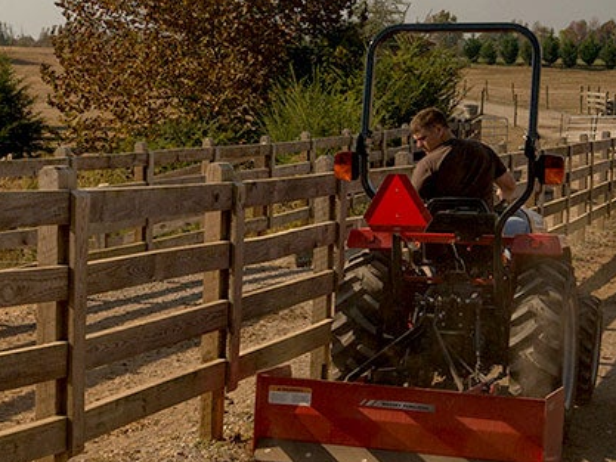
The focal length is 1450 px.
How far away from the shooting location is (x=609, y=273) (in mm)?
15996

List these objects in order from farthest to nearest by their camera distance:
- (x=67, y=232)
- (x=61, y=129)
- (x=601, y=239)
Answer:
(x=61, y=129) > (x=601, y=239) > (x=67, y=232)

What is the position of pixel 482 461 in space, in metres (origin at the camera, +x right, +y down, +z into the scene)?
(0.86, 1.14, 7.10)

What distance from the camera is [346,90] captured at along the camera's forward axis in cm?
2844

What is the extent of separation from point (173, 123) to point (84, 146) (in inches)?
190

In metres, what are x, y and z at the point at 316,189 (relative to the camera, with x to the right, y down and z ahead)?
(0.05, -0.25, 8.91)

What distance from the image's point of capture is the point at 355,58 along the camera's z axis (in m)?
31.6

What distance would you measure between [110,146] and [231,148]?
15368 mm

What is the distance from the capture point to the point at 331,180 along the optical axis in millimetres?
9090

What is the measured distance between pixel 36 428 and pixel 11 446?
0.70 feet

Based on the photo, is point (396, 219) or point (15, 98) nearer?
point (396, 219)

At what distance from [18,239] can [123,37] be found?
18742 millimetres

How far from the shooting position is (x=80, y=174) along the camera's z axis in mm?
21759

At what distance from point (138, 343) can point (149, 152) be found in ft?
29.8

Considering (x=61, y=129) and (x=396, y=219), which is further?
(x=61, y=129)

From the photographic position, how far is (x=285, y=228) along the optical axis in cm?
1892

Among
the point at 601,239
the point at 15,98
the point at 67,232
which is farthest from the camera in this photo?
the point at 15,98

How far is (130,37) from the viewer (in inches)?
1211

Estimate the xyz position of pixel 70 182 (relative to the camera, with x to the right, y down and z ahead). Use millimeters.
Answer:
(-1018, -209, 6233)

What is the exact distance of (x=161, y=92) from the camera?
30.3 m

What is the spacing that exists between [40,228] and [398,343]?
238 centimetres

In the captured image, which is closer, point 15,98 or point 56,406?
point 56,406

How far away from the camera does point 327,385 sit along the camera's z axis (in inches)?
290
